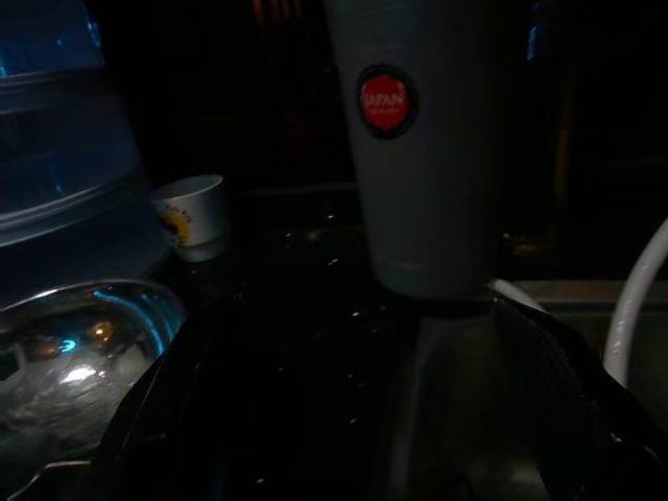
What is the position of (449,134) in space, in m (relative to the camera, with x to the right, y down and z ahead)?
(0.080, -0.071, 0.288)

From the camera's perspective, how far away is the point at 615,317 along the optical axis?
236 millimetres

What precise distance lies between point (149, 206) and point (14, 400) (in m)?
0.28

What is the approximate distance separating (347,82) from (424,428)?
0.831 feet

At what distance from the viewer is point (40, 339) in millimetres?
254

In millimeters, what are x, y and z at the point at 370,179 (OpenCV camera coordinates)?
(29, -46, 335)

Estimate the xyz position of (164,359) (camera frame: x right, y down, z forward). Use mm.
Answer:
(-32, 23, 77)

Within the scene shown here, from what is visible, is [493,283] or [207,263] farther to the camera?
[207,263]

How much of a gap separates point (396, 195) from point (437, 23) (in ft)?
0.40

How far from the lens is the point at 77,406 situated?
0.22 metres

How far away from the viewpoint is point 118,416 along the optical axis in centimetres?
6.8

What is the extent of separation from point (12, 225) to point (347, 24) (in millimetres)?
333

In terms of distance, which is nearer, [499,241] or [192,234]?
[499,241]

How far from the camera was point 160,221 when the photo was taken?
476mm

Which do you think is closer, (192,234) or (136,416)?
(136,416)

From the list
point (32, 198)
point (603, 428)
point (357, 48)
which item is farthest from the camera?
point (32, 198)

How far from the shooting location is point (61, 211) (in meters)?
0.39

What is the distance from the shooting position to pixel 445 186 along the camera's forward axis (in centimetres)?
30.7

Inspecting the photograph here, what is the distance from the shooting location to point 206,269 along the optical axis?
46.5cm

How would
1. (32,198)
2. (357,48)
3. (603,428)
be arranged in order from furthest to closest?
(32,198) → (357,48) → (603,428)

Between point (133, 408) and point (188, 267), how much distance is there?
431 mm

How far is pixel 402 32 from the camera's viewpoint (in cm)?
26.2
